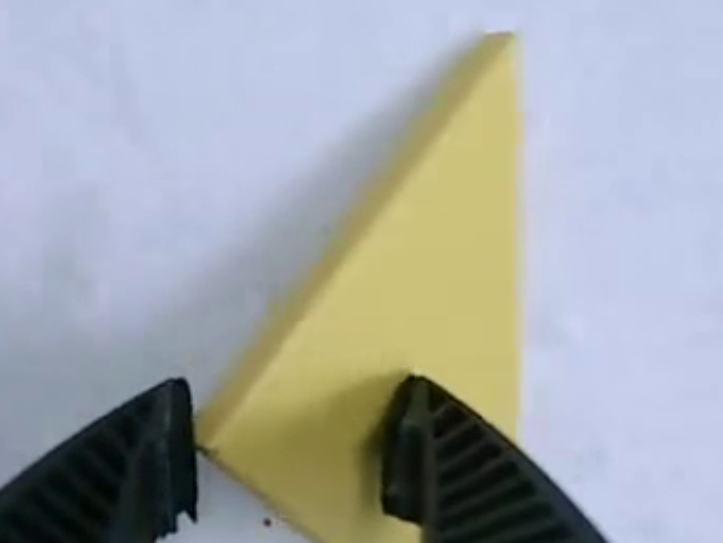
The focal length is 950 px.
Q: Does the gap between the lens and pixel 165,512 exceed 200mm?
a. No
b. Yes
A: a
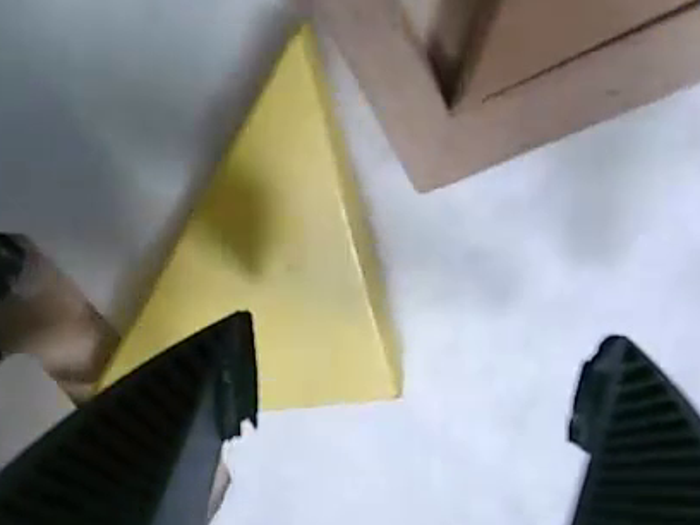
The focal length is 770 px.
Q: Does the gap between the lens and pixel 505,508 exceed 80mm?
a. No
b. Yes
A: b
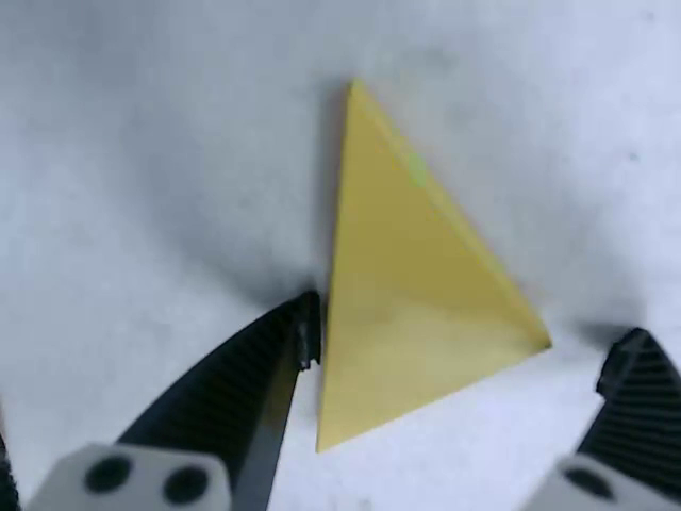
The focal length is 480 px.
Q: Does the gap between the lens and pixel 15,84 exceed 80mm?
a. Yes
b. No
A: a
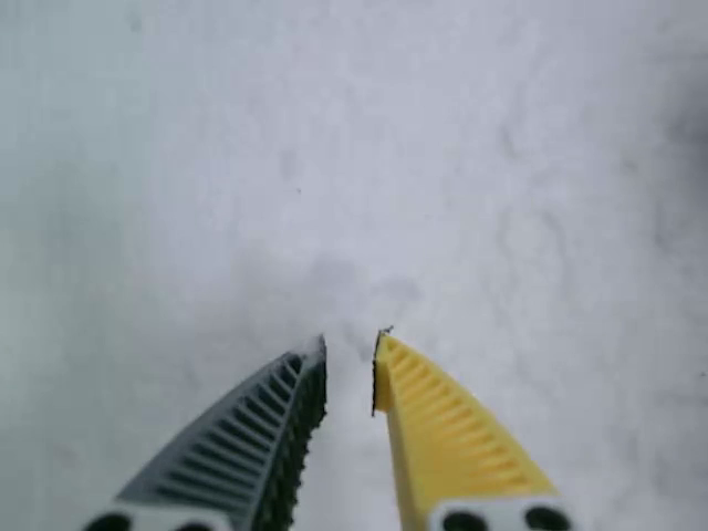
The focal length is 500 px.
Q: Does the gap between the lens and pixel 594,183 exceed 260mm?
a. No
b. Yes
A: a
